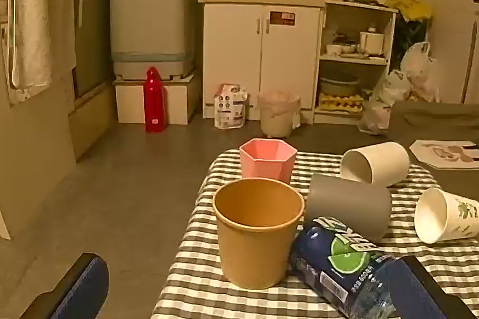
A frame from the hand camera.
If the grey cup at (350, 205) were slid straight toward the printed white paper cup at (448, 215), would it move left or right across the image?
right
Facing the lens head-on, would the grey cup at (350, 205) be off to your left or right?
left
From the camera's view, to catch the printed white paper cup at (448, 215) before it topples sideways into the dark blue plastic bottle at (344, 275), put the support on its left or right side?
left
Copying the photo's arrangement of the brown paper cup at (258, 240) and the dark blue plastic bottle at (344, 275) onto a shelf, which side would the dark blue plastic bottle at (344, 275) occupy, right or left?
right
